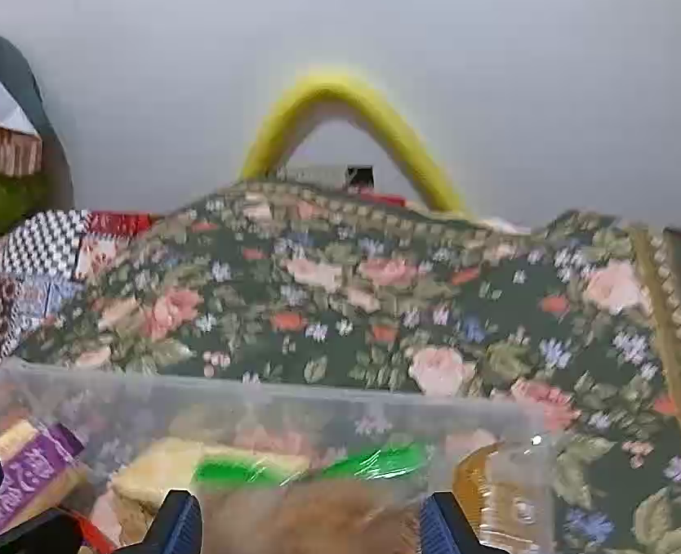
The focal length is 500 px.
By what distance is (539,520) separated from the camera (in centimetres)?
12.3

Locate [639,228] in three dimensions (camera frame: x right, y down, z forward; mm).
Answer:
(281, -59, 419)

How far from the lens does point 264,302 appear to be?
1.192ft

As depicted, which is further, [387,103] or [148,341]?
[387,103]

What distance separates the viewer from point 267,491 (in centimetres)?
13.8

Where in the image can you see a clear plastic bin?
(241,396)

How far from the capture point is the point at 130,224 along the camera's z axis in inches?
31.64

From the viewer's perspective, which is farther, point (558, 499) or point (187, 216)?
point (187, 216)

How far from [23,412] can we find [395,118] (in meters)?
1.169

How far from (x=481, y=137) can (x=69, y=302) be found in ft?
3.494

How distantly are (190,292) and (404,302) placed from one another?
0.567 ft

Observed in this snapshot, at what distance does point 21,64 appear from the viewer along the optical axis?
124.1 cm

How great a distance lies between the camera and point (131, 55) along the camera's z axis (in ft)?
4.084

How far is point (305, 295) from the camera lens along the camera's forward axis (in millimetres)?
398

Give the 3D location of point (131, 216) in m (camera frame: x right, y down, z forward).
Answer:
(-0.349, -0.113, 0.804)

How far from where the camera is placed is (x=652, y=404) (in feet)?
0.891

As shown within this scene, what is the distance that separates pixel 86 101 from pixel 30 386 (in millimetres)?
1423

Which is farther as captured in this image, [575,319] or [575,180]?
[575,180]
